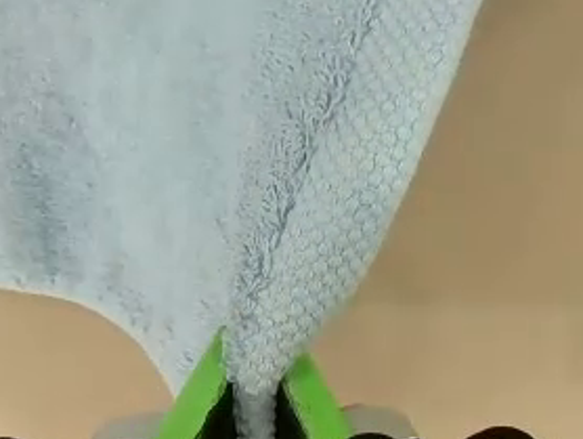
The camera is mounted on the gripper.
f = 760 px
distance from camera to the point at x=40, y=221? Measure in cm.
27.9 centimeters
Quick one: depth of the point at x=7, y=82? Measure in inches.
10.5 inches
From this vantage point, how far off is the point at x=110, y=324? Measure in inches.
11.3 inches
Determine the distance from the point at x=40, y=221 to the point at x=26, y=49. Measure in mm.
65 millimeters
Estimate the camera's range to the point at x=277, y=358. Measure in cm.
13.8 centimeters
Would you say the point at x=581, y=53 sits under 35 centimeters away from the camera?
yes
